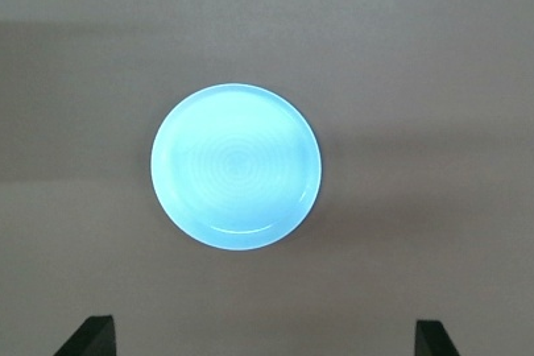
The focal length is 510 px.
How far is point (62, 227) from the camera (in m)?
0.59
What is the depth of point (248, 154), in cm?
56.6
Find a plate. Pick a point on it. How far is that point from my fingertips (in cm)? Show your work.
Where the fingertips would meet: pixel (270, 332), depth ≈ 16.4 cm
Plate: pixel (235, 152), depth ≈ 56.6 cm
Forward = object depth − fingertip depth = 56.6 − 16.4 = 40.2 cm
Right of the fingertips ≈ -6.5 cm
Down from the fingertips ≈ -5.4 cm
Total distance = √(forward² + right² + down²) = √(40.2² + (-6.5)² + (-5.4)²) = 41.1 cm
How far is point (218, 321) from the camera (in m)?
0.60
